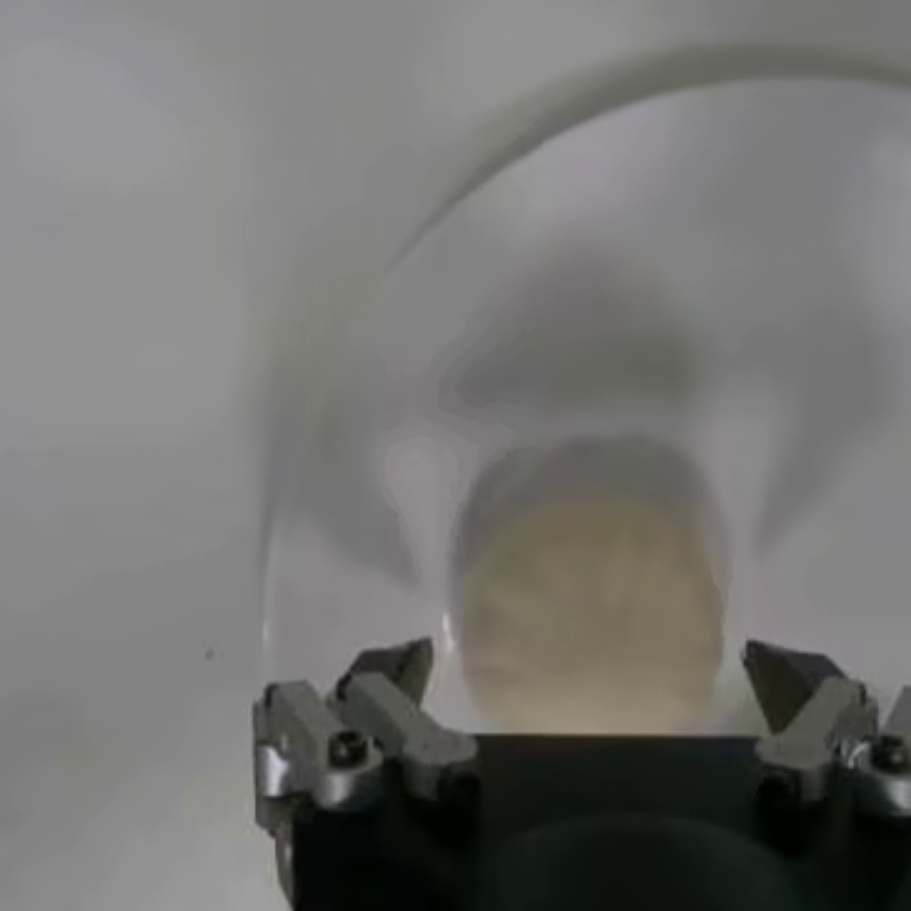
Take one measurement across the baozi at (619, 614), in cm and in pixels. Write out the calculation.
Real span: about 8.4 cm
Opposite edges: (461, 614), (722, 614)
Span in pixels = 722 - 461 = 261 px
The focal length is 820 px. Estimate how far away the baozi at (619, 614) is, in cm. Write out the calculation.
Depth = focal length * real span / span in pixels = 820 * 8.4 / 261 = 26.4 cm
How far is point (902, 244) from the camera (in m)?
0.24
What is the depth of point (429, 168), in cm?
25.3
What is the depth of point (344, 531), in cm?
24.5
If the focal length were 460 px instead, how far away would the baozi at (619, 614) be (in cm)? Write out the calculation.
Depth = focal length * real span / span in pixels = 460 * 8.4 / 261 = 14.8 cm
